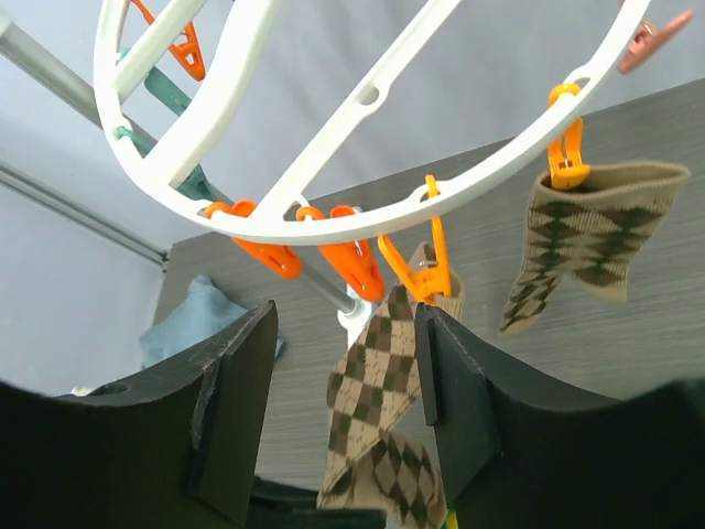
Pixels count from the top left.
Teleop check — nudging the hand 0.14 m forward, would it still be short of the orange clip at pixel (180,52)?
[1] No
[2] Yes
2
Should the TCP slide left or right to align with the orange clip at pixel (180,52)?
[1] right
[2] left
2
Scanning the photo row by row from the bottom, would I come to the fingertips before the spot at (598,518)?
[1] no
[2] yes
1
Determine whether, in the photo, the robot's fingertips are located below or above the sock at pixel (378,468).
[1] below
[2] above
2
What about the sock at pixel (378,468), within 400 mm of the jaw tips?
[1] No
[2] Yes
2
